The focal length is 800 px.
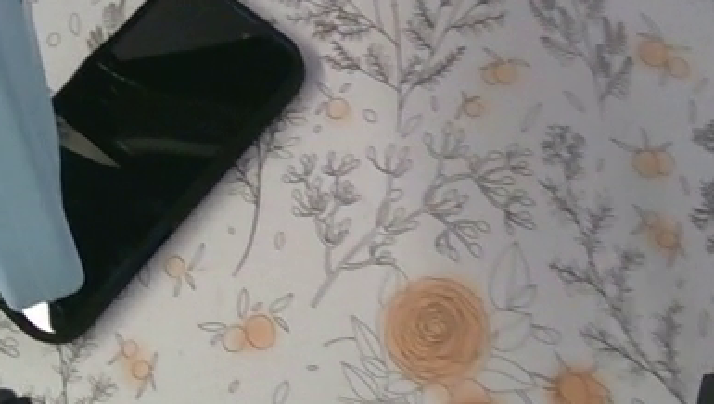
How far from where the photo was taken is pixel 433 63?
0.33 metres

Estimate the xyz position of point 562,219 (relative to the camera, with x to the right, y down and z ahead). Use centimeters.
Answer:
(7.8, 0.6, 30.4)

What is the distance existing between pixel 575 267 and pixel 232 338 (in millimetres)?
131

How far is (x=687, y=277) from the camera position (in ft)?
0.97

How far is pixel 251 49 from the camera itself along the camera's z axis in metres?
0.32

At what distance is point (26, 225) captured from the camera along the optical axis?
0.11 meters

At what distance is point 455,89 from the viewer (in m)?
0.32

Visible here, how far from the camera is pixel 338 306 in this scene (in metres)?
0.30

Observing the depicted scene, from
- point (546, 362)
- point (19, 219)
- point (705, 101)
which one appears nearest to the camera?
point (19, 219)

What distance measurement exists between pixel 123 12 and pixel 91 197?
87 mm

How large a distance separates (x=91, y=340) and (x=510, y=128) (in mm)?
181

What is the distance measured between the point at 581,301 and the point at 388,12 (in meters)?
0.14

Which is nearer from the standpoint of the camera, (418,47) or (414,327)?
(414,327)

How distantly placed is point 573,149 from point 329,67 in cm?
10.4

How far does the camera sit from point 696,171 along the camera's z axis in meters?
0.30

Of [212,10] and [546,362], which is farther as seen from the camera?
[212,10]

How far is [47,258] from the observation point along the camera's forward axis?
117 mm

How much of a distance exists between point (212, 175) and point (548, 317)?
0.14 metres

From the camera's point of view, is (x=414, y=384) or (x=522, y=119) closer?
(x=414, y=384)

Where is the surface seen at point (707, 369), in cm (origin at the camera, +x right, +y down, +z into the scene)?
(12.5, 5.9, 28.7)

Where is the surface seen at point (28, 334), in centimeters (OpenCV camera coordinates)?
(-12.5, 5.0, 30.6)

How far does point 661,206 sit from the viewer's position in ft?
0.99

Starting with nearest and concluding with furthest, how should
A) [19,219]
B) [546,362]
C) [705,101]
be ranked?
[19,219] → [546,362] → [705,101]
